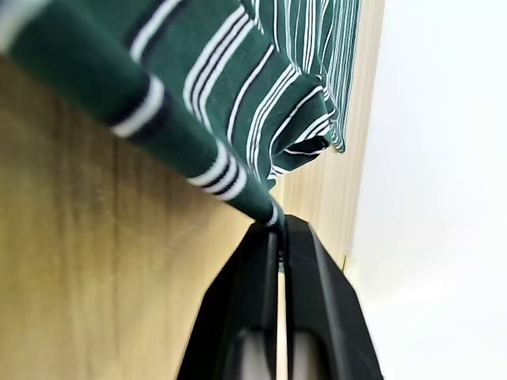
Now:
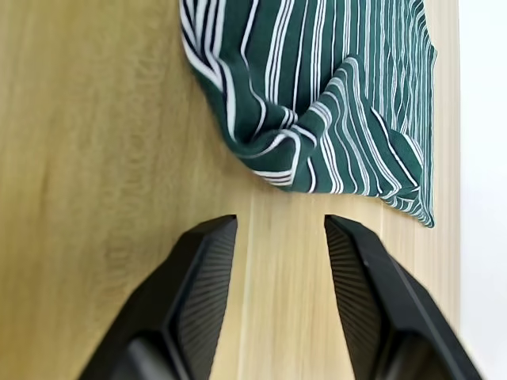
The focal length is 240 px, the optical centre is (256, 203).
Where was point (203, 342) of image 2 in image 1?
on the gripper
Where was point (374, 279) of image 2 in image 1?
on the gripper
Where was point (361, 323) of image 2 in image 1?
on the gripper
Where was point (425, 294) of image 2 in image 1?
on the gripper
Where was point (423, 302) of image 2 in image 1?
on the gripper
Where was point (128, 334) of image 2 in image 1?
on the gripper
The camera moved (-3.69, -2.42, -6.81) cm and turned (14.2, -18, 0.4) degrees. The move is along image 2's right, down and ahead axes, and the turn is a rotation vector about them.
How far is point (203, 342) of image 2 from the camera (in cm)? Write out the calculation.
Same point in image 1: it moves with the camera, so can't triangulate
Depth by eye ≈ 6.7 cm
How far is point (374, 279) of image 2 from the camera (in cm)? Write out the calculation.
Same point in image 1: it moves with the camera, so can't triangulate
Depth by eye ≈ 6.1 cm
